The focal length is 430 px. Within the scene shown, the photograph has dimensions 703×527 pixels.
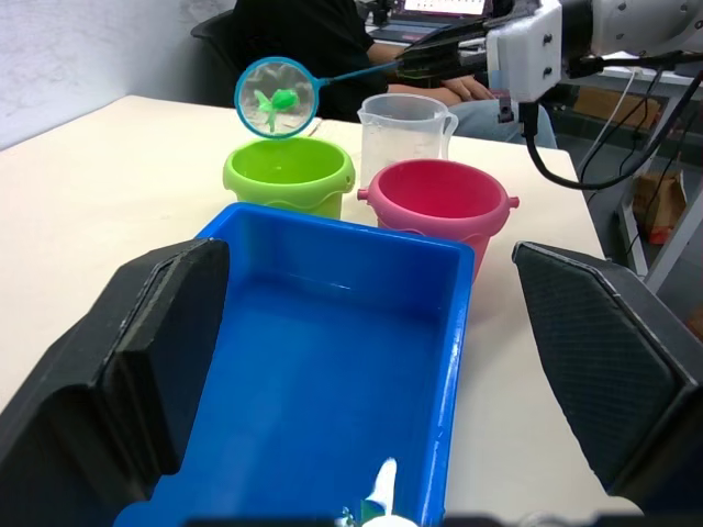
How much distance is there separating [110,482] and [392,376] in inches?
9.90

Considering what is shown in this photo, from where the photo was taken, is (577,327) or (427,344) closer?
(577,327)

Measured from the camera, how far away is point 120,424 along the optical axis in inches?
2.36

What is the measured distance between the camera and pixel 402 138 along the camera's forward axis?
46.6cm

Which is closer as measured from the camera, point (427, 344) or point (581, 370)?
point (581, 370)

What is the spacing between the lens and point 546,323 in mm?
87

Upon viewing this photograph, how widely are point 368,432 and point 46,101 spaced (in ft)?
2.439

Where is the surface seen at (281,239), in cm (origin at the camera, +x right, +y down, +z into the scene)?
(-5.7, -1.9, 35.2)

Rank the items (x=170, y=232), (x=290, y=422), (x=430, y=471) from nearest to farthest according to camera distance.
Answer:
(x=430, y=471) → (x=290, y=422) → (x=170, y=232)

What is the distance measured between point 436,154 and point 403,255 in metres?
0.196

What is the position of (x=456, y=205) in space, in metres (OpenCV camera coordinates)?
(0.097, -0.053, 0.402)

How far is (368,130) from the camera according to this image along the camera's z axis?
0.486 m

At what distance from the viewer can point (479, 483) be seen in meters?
0.247

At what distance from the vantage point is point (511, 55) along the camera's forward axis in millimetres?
271

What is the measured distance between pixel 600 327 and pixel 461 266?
231mm

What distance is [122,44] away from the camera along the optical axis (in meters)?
0.784

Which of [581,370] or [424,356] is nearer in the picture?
[581,370]

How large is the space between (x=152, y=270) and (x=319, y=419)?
0.733 ft

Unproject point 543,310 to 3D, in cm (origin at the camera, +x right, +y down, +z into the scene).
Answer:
(4.0, 1.0, 8.9)

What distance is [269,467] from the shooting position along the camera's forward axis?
0.813 feet

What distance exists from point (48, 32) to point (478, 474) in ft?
2.740

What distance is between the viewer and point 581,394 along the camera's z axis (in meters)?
0.075

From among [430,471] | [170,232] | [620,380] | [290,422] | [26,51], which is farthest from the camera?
[26,51]
